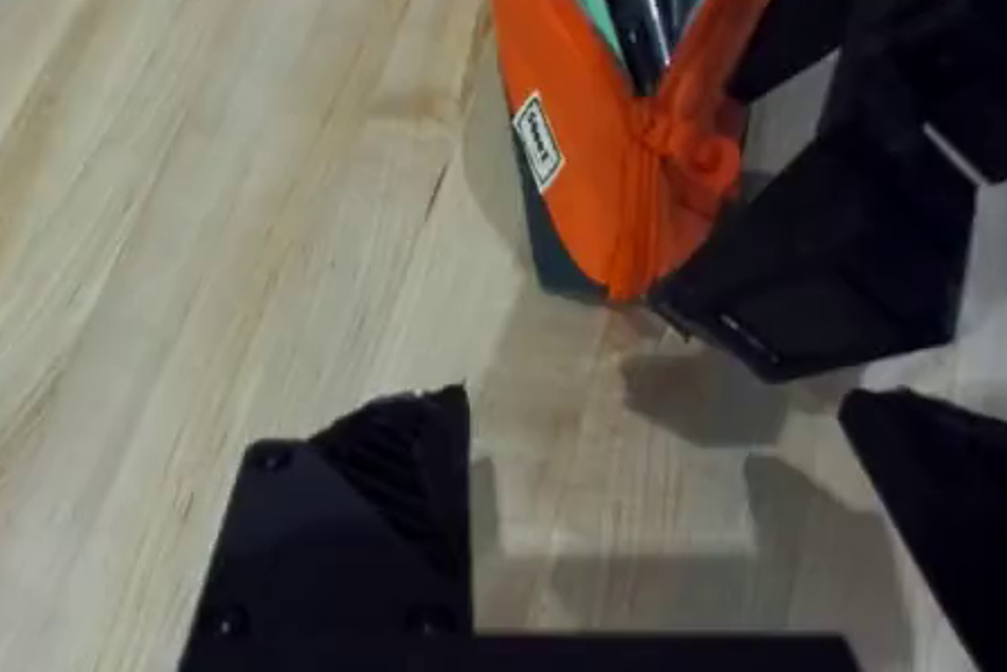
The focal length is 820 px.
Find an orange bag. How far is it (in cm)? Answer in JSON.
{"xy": [630, 156], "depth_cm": 28.0}
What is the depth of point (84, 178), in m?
0.403
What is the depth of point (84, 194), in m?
0.400
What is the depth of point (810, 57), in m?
0.278
